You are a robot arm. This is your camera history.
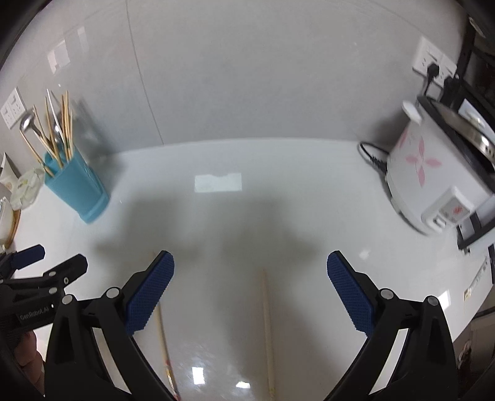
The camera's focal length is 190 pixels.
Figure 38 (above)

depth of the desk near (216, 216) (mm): 296
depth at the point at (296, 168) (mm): 354
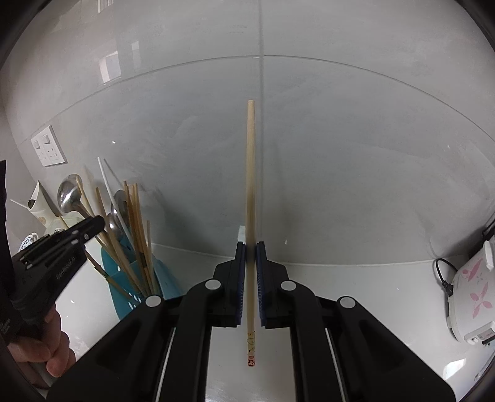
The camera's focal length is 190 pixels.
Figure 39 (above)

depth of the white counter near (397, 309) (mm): 256
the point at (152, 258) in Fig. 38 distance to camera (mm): 253
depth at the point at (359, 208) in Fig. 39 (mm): 227
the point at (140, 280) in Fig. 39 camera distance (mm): 229
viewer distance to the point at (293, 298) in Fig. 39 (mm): 68
